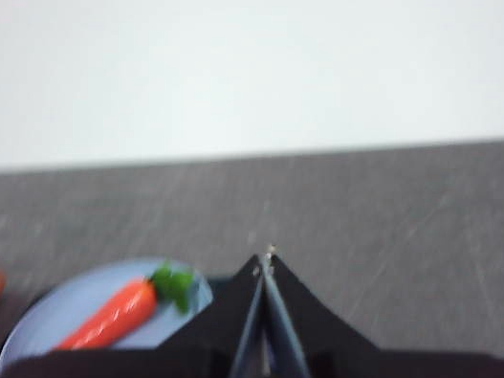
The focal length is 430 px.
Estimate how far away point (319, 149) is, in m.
0.819
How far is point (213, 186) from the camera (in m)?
0.724
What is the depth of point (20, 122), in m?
0.818
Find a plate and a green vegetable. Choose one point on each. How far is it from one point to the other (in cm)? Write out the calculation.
Plate: at (53, 318), depth ≈ 45.0 cm
Green vegetable: at (172, 284), depth ≈ 45.0 cm
Difference in the image plane ≈ 12.9 cm
Depth difference = 45.0 − 45.0 = 0.0 cm
Straight-line distance = √(difference in the image plane² + depth difference²) = √(12.9² + 0.0²) = 12.9 cm
